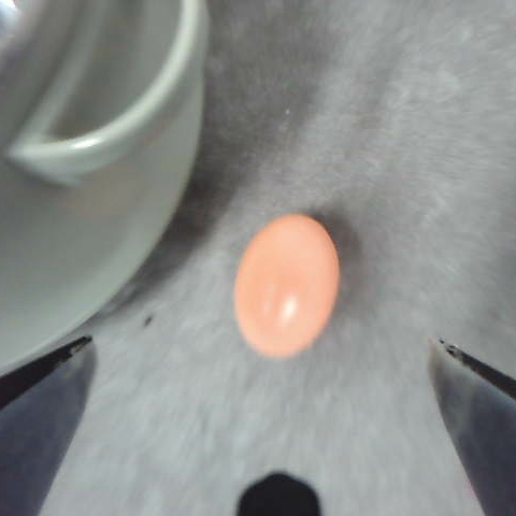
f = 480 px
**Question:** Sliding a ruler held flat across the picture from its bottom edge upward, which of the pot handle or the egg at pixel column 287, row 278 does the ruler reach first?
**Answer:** the egg

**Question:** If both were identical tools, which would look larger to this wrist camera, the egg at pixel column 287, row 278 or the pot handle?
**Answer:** the pot handle

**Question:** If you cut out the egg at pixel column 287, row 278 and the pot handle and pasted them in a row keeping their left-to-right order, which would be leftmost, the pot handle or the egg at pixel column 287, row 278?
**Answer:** the pot handle

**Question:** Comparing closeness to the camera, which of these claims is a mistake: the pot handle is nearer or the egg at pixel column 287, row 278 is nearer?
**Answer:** the egg is nearer

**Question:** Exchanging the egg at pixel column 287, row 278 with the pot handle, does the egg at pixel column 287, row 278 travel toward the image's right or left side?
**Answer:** left

